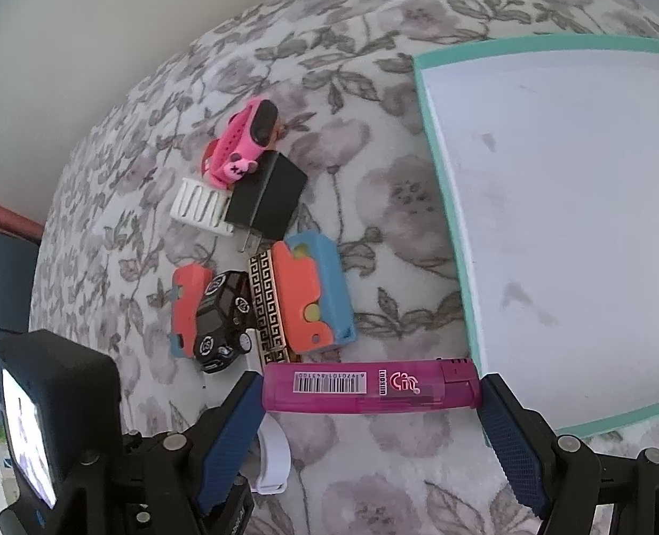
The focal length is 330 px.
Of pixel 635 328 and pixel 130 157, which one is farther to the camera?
pixel 130 157

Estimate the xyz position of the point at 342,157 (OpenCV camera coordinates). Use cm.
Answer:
(0.8, -7.5, 21.7)

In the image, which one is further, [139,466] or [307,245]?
[307,245]

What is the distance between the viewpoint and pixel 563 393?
0.12 meters

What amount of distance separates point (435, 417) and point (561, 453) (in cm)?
9.8

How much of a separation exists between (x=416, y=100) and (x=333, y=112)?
0.06m

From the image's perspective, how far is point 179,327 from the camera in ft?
0.73

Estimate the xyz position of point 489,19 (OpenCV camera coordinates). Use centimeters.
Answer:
(12.6, -21.6, 19.5)

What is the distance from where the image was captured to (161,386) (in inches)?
9.69

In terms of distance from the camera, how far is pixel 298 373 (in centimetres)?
11.4

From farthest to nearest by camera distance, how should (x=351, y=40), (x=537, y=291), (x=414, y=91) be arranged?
(x=351, y=40) → (x=414, y=91) → (x=537, y=291)

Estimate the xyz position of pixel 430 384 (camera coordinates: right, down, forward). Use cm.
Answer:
(3.4, 4.0, 10.4)

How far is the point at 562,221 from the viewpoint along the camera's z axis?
14.1 centimetres

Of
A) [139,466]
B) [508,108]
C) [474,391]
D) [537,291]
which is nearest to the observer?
[139,466]

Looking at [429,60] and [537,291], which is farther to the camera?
[429,60]

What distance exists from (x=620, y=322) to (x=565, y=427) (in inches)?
2.38

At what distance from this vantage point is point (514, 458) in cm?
6.9

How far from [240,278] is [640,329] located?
23.7 cm

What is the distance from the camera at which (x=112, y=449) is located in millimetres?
69

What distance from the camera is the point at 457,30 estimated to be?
0.673ft

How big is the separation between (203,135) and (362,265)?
22.2 cm

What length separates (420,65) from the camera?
17.9 cm

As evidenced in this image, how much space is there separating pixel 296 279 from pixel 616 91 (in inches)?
9.96
